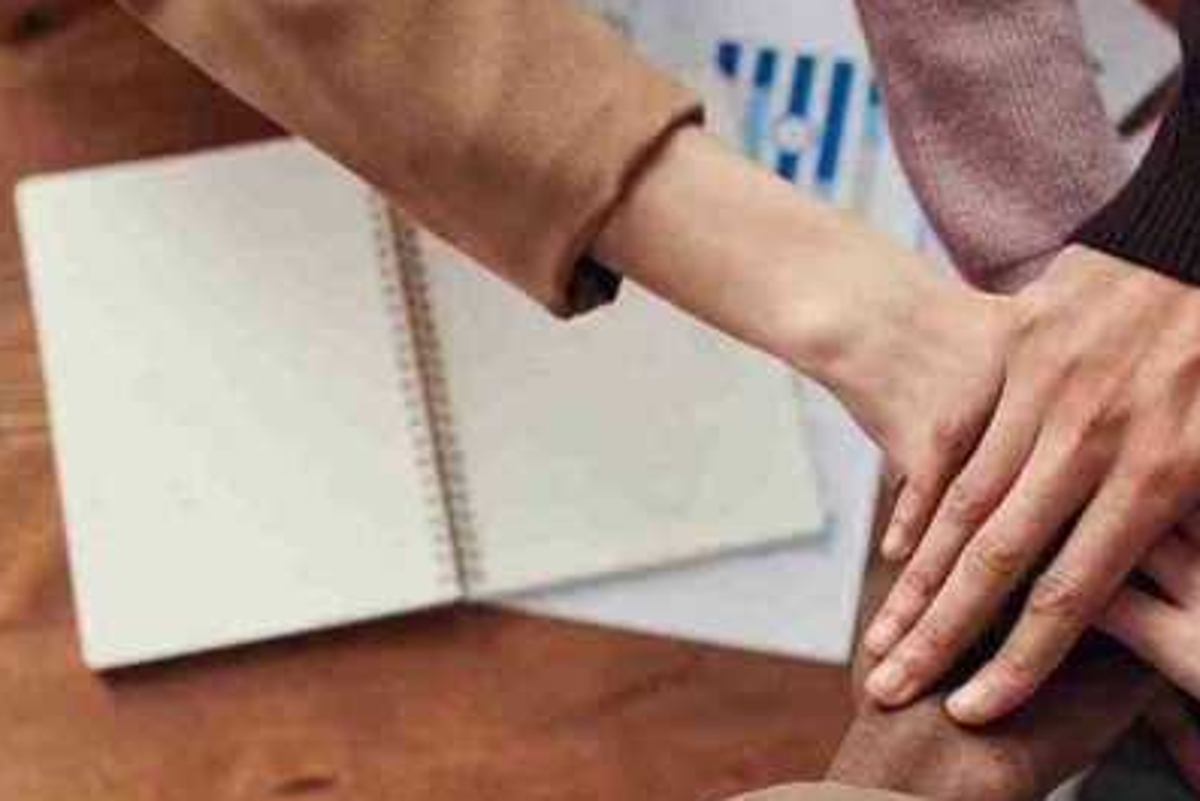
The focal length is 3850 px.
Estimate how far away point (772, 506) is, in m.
1.352
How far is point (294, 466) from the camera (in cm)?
134.5
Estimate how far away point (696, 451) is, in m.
1.354
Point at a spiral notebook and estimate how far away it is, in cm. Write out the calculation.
Position in the image: (364, 412)
Edge pixels: (43, 364), (817, 491)
Size in the image = sqrt((817 - 43)^2 + (491 - 364)^2) = 784 px
Actual size: about 27.5 cm
Distance = focal length * actual size / size in the image = 3850 * 27.5 / 784 = 135.0 cm
